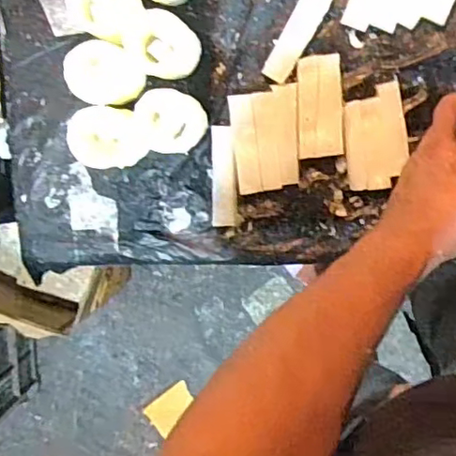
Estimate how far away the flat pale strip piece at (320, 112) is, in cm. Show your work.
Opposite edges: (319, 55), (322, 157)
True span ≈ 9.9 cm
Span in pixels = √((322 - 319)² + (157 - 55)²) = 102 px
Focal length ≈ 600 px
Depth = focal length · true span / span in pixels = 600 · 9.9 / 102 = 58.2 cm
